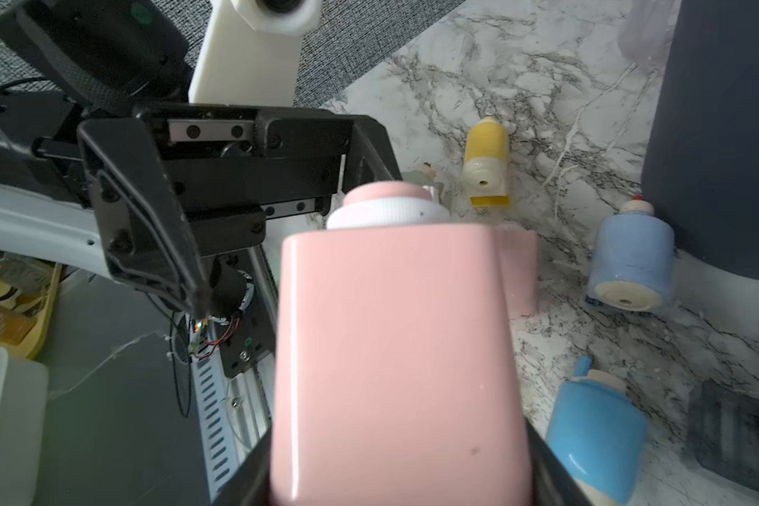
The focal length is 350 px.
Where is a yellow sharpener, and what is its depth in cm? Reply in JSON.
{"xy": [486, 169], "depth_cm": 37.2}
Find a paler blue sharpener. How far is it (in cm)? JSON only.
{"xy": [629, 262], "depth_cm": 27.7}
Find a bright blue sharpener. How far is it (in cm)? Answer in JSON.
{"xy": [593, 439], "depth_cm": 23.7}
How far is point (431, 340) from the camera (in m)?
0.077
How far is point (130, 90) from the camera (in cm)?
19.8
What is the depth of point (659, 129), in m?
0.301
